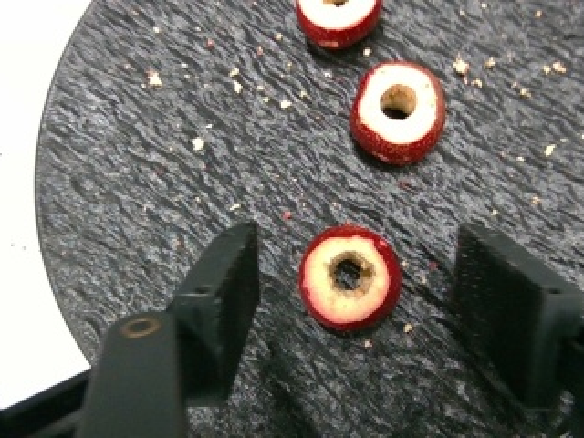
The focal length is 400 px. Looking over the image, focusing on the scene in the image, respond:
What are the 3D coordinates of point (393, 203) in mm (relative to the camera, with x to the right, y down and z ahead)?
(34, -5, 132)

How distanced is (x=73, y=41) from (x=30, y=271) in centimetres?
9.0

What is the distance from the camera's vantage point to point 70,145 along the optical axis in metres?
0.14

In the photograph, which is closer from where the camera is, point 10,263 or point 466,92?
point 466,92

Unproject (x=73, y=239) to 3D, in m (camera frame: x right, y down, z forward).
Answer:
(-0.074, 0.007, 0.140)

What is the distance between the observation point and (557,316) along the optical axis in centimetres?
6.3

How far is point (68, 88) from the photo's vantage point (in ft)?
0.48

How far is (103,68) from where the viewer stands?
0.485 ft

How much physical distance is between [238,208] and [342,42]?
0.07m

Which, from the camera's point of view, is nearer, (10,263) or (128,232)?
(128,232)

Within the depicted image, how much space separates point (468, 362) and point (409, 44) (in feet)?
0.35

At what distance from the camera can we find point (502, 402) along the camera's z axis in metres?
0.11

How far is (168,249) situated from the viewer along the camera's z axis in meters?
0.14

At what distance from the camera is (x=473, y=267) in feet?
0.29

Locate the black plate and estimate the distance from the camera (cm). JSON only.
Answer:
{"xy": [165, 165], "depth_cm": 14.7}

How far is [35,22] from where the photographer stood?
0.18 meters

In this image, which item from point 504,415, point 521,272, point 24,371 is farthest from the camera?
point 24,371

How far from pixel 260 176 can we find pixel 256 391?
7.1 cm
